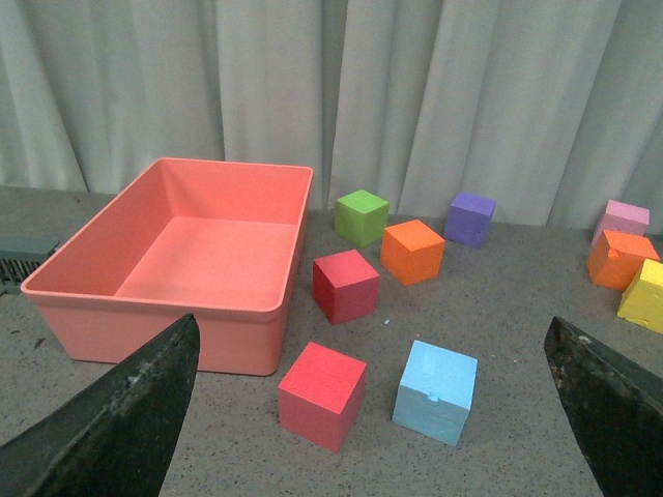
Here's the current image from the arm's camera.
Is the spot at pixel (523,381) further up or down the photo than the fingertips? down
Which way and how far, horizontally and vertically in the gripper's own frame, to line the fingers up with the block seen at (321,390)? left: 0.7 inches / down: 8.1 inches
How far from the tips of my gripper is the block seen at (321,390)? roughly 10.4 inches
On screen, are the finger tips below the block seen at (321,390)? no
